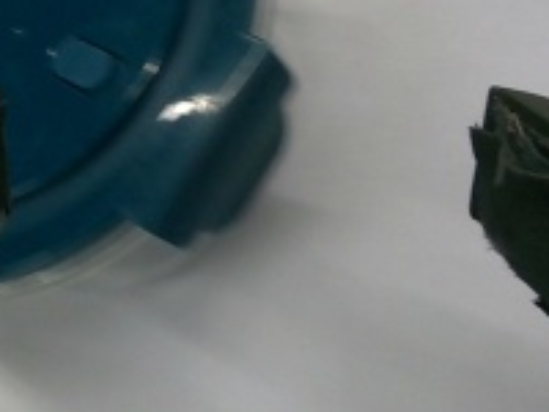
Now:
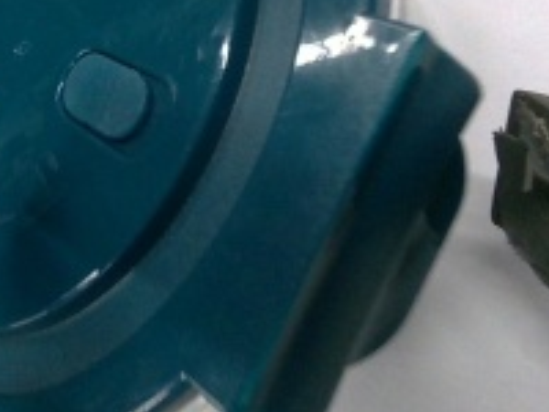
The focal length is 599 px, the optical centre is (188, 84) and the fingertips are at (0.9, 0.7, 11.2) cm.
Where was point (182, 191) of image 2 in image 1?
[126, 119]
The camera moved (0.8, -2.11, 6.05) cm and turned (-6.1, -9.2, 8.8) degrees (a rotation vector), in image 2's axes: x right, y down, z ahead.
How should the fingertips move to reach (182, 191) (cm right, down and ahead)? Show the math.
Same point in image 1: (126, 119)
Lens distortion: small
Corrected for the turn = (126, 119) rotated by (6.1, 9.2, -8.8) degrees = (223, 57)
Shift in y = 57 − 191 = -134 px
Pixels from centre = 57 − 84 = -27 px
Depth = (focal length × move down − pixels from centre × move ahead) / shift = (599 × (-2.11) − (-27) × 6.05) / (-134) = (-1263.89 − (-163.35)) / (-134) = -1100.54 / (-134) = 8.2 cm
Right of the camera = (x − centre x) × depth / focal length = (182 − 188) × 8.2 / 599 = -0.1 cm
Down from the camera = (y − centre y) × depth / focal length = (191 − 84) × 8.2 / 599 = 1.5 cm
From the fingertips = (right, down, depth) − fingertips = (-0.1, 1.5, 8.2) − (0.9, 0.7, 11.2) = (-1.0, 0.8, -3.0) cm
Between the fingers? maybe
